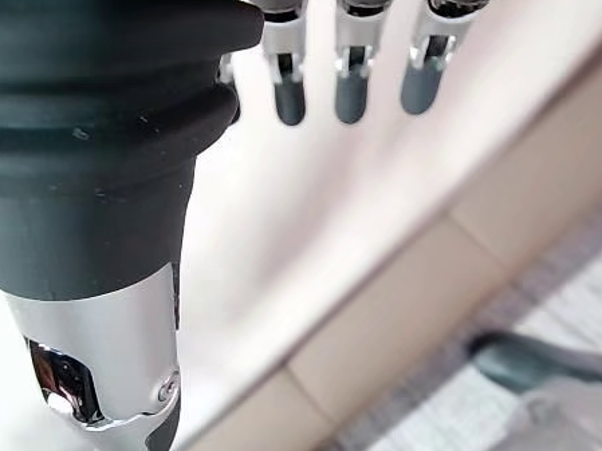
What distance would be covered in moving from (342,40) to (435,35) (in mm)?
33

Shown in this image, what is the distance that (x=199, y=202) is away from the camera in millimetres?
283

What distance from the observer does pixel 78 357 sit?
66 millimetres

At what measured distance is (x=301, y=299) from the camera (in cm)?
38.2

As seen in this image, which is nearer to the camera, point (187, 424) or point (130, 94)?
point (130, 94)

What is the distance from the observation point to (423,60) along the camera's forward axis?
0.538 feet

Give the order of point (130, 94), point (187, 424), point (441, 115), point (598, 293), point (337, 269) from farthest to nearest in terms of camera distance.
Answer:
point (598, 293), point (187, 424), point (337, 269), point (441, 115), point (130, 94)

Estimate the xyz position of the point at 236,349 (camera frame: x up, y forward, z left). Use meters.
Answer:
(-0.113, 0.383, 0.059)

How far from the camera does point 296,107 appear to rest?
18.6 centimetres

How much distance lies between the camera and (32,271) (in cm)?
5.7

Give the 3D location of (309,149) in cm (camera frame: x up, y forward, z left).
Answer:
(5.5, 30.6, -0.6)

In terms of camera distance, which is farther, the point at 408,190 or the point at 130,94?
the point at 408,190

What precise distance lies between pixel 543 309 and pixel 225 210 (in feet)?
1.485

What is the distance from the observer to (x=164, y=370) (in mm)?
77

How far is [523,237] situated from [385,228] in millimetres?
115

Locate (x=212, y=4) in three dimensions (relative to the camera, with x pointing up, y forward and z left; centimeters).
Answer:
(2.8, 5.3, 1.1)

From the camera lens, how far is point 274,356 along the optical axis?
15.97 inches

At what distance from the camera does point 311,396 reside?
40.7 cm

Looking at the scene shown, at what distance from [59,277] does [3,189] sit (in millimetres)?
15

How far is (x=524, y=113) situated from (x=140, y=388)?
0.384 metres

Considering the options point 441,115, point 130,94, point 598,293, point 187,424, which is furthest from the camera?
point 598,293

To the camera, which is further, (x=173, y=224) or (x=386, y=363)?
(x=386, y=363)

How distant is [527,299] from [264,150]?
440 millimetres
